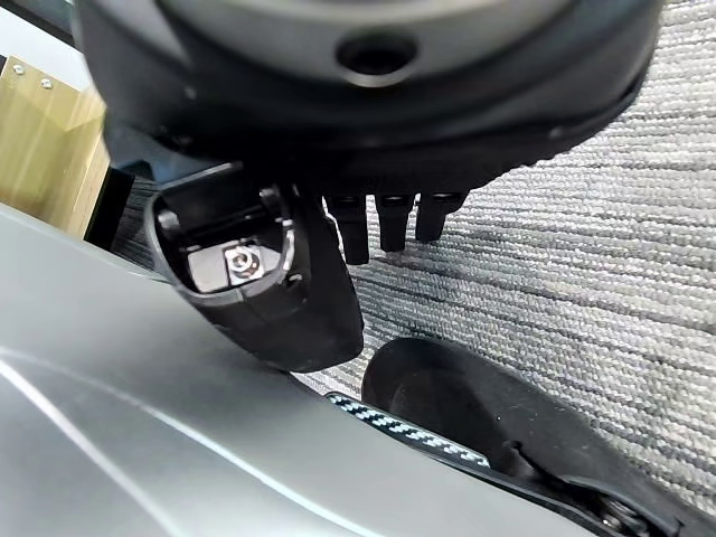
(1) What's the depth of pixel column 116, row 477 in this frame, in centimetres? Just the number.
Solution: 5.7
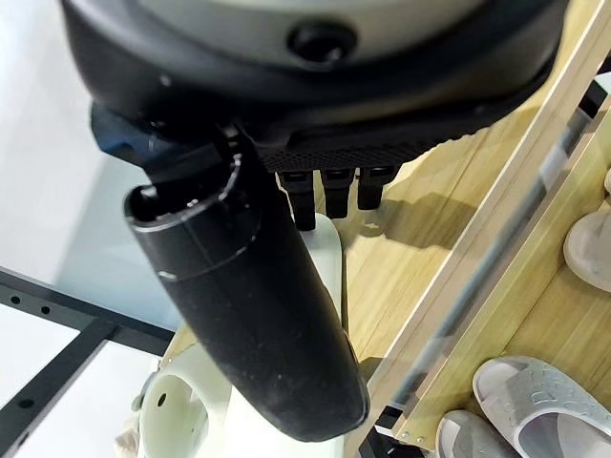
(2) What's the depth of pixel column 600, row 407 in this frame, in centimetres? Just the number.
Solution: 27.7
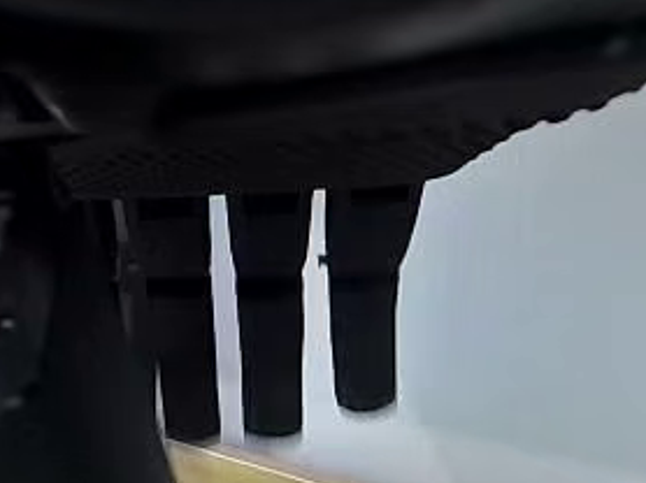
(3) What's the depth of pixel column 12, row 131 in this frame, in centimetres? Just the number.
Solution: 6.0
